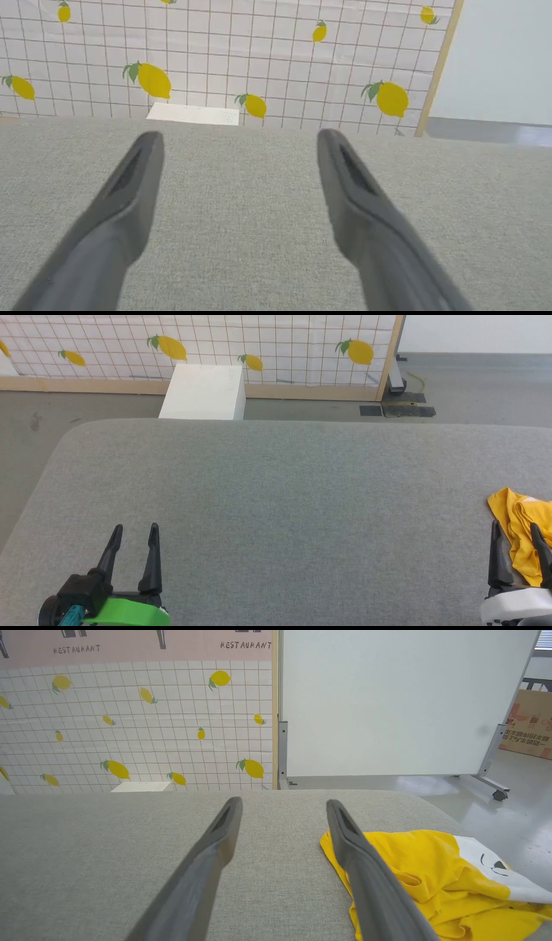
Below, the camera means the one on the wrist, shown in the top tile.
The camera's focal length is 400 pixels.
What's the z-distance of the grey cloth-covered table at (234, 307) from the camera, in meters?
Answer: Depth: 0.250 m.
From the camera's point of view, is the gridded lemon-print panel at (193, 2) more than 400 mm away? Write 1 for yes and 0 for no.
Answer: 1
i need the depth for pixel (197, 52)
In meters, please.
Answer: Its depth is about 0.889 m.
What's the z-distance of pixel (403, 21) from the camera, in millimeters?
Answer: Depth: 885 mm.
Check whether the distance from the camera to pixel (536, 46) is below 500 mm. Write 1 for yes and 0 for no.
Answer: 0
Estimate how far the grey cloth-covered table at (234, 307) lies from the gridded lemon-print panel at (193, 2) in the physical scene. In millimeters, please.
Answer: roughly 735 mm
